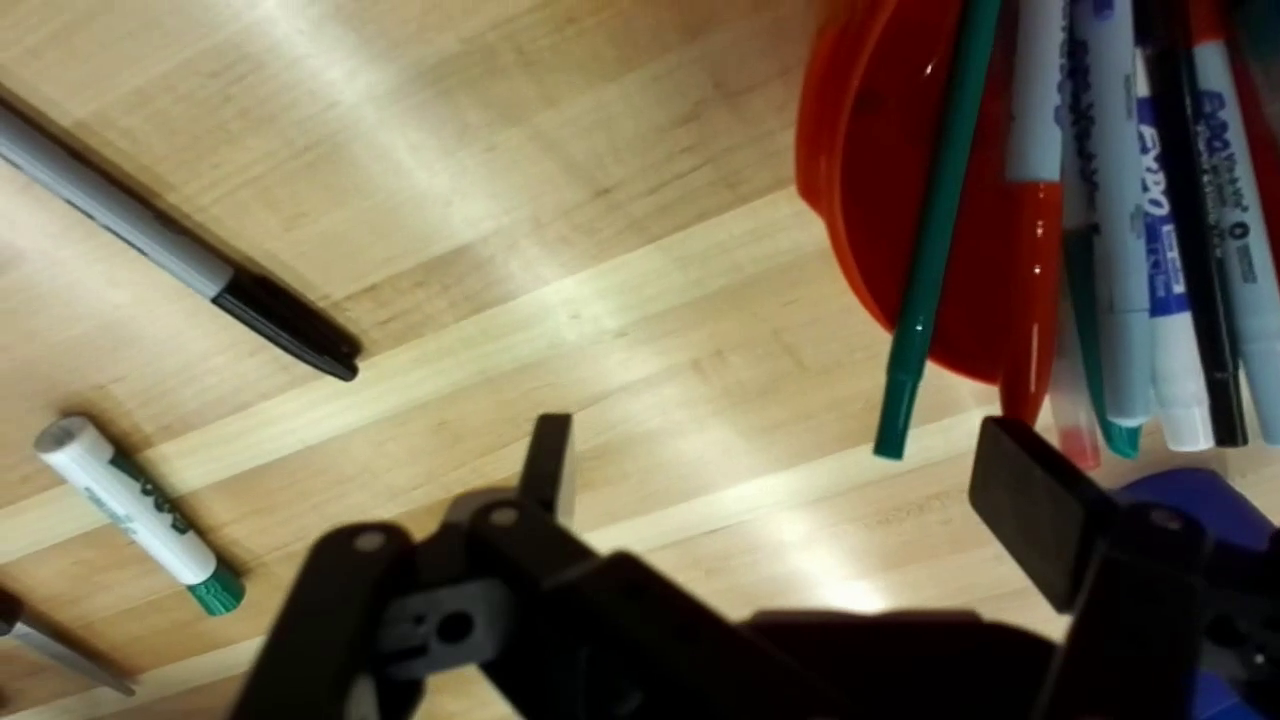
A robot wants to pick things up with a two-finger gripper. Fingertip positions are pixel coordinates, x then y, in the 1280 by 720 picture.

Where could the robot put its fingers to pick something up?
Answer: [[89, 515], [246, 528]]

